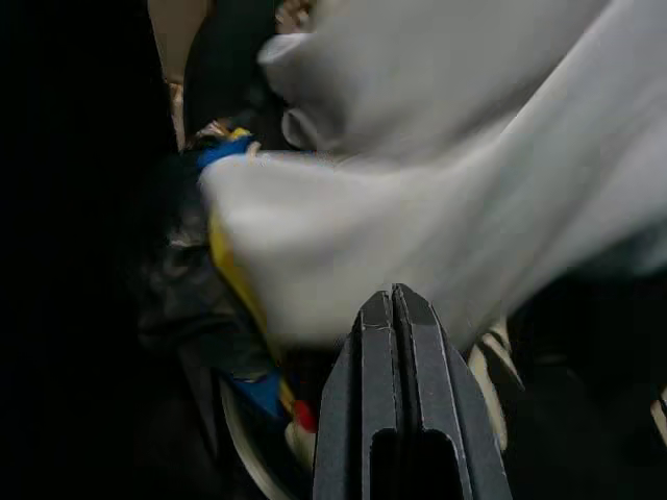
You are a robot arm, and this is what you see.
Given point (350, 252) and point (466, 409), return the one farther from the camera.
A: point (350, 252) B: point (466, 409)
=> A
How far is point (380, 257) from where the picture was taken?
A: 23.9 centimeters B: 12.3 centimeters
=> B
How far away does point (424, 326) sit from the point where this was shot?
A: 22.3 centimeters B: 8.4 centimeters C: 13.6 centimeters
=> B
